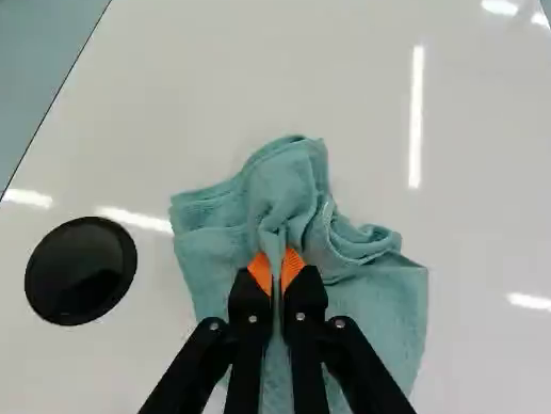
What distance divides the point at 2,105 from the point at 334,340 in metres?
1.580

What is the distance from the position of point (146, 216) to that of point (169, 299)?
78mm

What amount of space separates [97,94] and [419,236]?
359 mm

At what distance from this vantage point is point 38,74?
1110 mm

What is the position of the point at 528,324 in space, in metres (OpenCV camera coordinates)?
(0.220, 0.103, 0.213)

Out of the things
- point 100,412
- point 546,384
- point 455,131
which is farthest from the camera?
point 455,131

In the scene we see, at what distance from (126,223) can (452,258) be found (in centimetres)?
29.7

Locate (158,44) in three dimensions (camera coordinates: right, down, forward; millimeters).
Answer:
(-137, -191, 303)

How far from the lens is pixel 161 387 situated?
3.66 inches

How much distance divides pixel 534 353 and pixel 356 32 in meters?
0.383

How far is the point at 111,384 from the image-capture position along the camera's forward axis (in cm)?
18.2

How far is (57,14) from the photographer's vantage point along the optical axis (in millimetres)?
1244

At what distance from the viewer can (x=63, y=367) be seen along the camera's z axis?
0.184 m

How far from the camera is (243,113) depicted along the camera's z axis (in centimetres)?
27.4

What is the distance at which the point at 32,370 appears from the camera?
18.1 centimetres

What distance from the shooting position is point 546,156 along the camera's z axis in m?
0.277

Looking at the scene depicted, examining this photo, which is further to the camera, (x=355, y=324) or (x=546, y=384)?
(x=546, y=384)

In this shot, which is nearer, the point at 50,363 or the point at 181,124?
the point at 50,363

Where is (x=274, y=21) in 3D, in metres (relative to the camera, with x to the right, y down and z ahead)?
(-0.001, -0.231, 0.325)

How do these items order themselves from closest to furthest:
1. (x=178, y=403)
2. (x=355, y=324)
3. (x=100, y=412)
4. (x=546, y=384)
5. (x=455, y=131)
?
(x=178, y=403) → (x=355, y=324) → (x=100, y=412) → (x=546, y=384) → (x=455, y=131)

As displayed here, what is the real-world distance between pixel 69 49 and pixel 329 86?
145.6cm

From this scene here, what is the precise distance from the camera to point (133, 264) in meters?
0.213

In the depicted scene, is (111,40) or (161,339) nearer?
(161,339)
